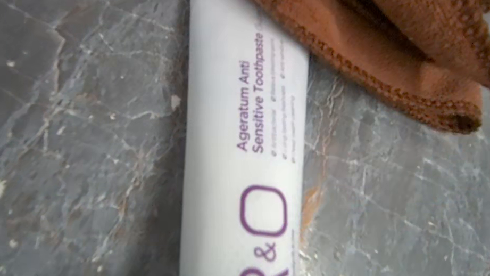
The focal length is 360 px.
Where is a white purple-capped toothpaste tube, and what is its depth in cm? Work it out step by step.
Location: (243, 152)
Endpoints: (183, 184), (301, 188)
Size in the image = √((301 - 183)² + (188 - 184)²) = 118 px
True size ≈ 3.2 cm
Depth = focal length × true size / size in the image = 360 × 3.2 / 118 = 9.8 cm
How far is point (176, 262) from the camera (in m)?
0.10
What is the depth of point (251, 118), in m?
0.10
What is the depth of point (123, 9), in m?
0.12
